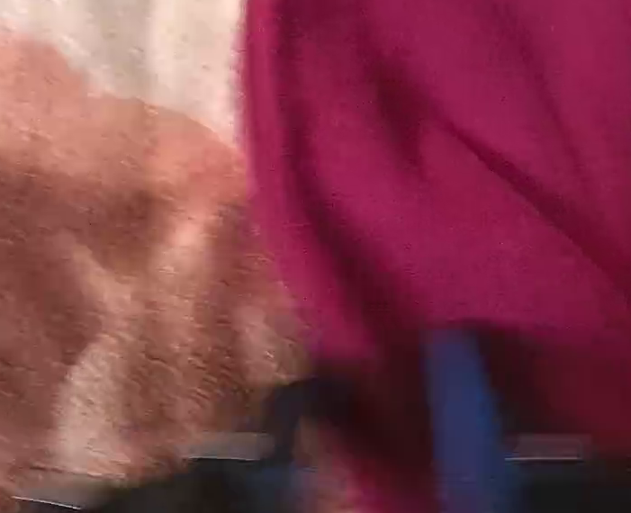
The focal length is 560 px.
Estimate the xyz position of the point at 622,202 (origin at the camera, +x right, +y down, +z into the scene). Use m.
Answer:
(0.090, -0.015, 0.144)

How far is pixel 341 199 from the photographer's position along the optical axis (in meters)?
0.126

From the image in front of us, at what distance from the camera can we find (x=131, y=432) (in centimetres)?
11.4

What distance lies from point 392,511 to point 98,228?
9.3cm

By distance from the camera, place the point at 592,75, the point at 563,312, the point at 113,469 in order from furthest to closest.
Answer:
the point at 592,75
the point at 563,312
the point at 113,469

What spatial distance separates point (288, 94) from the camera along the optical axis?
12.6 centimetres

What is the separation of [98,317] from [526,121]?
12.0 centimetres

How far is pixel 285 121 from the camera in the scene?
0.125m

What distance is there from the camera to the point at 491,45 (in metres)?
0.143

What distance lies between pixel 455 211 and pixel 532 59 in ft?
0.189

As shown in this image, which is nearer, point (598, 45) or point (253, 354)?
point (253, 354)

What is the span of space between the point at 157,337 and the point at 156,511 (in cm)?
5.2

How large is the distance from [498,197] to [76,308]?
10.5cm

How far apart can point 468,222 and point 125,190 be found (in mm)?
82

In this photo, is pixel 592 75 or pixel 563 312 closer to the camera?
pixel 563 312

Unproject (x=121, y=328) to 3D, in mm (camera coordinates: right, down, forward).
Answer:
(-43, 16, 117)

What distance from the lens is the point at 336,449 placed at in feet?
0.394

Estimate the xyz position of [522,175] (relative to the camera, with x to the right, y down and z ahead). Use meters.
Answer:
(0.054, -0.021, 0.138)

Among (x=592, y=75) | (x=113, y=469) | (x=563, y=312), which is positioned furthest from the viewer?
(x=592, y=75)

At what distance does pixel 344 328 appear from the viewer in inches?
4.80

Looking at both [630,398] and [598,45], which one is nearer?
[630,398]

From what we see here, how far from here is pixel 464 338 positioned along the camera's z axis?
124 mm

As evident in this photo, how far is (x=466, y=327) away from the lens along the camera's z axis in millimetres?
128
